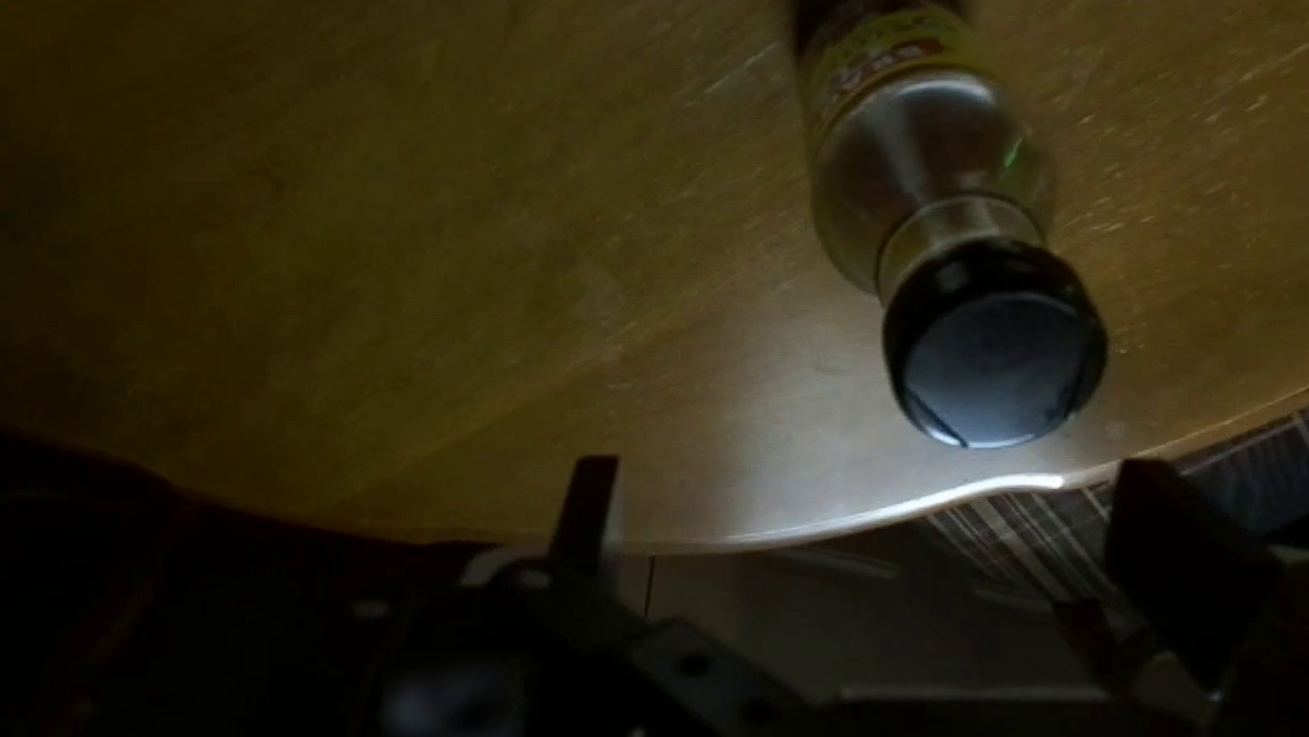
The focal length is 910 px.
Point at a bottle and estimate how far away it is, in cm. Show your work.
Pixel: (933, 190)
Opposite edges: (836, 266), (1048, 165)
Span in the image = √((1048 - 836)² + (266 - 165)²) = 235 px
Actual span ≈ 5.7 cm
Distance = focal length × actual span / span in the image = 910 × 5.7 / 235 = 22.1 cm
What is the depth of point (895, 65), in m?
0.236
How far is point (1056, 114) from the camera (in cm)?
34.0
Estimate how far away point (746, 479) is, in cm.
45.7
